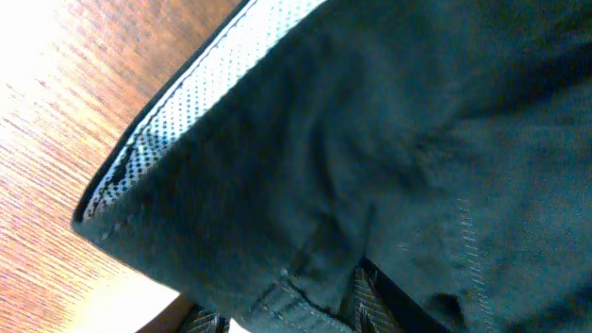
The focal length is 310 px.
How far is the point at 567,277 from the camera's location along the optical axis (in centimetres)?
13.8

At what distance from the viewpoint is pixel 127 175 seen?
0.088 metres

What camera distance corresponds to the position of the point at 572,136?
0.108 metres

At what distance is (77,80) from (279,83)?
51 mm

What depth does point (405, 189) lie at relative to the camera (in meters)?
0.107

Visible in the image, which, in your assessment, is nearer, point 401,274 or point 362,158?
point 362,158

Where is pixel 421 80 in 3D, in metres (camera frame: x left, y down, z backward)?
(-0.037, -0.025, -0.090)

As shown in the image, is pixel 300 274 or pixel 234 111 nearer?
pixel 234 111

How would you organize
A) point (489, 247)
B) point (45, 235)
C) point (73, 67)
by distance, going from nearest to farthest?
point (73, 67) → point (45, 235) → point (489, 247)

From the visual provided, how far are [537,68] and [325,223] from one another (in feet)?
0.274

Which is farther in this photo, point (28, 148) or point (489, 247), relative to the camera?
point (489, 247)

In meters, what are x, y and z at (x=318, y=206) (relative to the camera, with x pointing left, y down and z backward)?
(-0.008, 0.013, -0.104)

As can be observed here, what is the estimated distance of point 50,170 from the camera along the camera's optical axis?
0.087 meters

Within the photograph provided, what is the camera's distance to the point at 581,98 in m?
0.101

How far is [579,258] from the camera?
5.24 inches

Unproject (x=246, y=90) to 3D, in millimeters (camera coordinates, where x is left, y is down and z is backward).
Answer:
(13, -21, -82)

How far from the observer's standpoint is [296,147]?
3.70 inches

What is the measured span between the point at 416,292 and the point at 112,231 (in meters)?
0.117

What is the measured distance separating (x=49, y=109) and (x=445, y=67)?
0.109 m

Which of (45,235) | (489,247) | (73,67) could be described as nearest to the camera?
(73,67)

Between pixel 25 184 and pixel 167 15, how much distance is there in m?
0.066

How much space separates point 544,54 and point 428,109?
0.039 metres

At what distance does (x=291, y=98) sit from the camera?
0.284 feet
